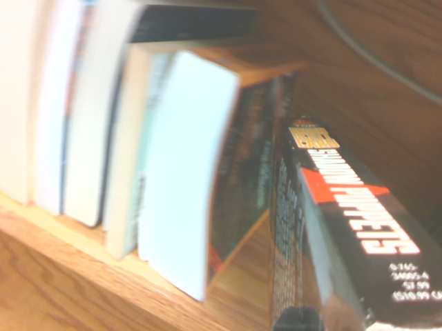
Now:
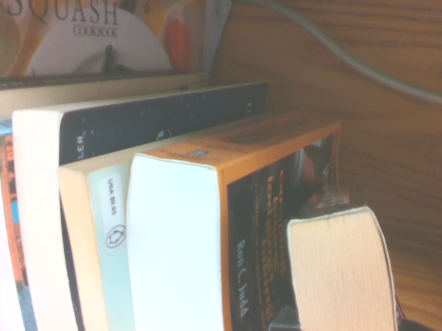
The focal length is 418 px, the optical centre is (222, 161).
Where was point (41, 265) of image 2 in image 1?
[87, 108]
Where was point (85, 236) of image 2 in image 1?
[135, 96]
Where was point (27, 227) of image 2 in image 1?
[84, 79]
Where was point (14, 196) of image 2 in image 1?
[79, 53]
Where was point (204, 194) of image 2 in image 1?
[223, 90]
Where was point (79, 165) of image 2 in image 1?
[140, 46]
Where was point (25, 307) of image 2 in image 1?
[65, 134]
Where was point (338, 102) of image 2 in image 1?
[307, 43]
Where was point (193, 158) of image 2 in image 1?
[219, 64]
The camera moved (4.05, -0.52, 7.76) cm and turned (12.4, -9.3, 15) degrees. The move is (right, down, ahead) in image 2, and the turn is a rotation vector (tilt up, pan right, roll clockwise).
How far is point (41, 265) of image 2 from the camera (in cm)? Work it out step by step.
In image 1: (87, 108)
Lens distortion: small
Corrected for the turn = (87, 108) rotated by (-12.4, 9.3, -15) degrees = (161, 225)
Parallax in x = 161 − 41 = 120 px
Pixels from centre = 161 − 222 = -61 px
Depth = (focal length × move right − pixels from centre × move ahead) ÷ parallax = (418 × 4.05 − (-61) × 7.76) ÷ 120 = (1692.9 − (-473.36)) ÷ 120 = 2166.26 ÷ 120 = 18.1 cm
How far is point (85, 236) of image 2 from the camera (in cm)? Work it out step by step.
In image 1: (135, 96)
Lens distortion: small
Corrected for the turn = (135, 96) rotated by (-12.4, 9.3, -15) degrees = (202, 202)
Parallax in x = 202 − 85 = 117 px
Pixels from centre = 202 − 222 = -20 px
Depth = (focal length × move right − pixels from centre × move ahead) ÷ parallax = (418 × 4.05 − (-20) × 7.76) ÷ 117 = (1692.9 − (-155.2)) ÷ 117 = 1848.1 ÷ 117 = 15.8 cm
